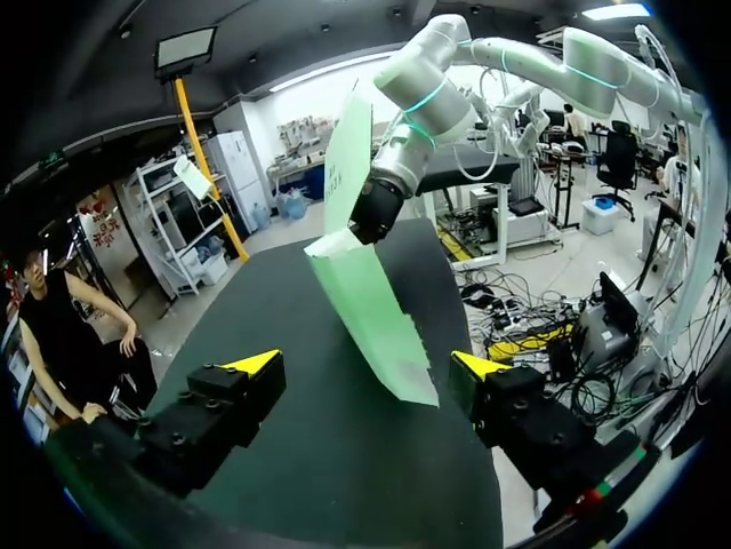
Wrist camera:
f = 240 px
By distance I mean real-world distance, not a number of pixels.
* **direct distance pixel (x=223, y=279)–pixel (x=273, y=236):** 111 centimeters
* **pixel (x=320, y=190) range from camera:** 439 centimeters
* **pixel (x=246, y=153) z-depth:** 385 centimeters
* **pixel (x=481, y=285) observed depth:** 145 centimeters
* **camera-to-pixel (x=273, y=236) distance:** 350 centimeters
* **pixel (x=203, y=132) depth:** 349 centimeters
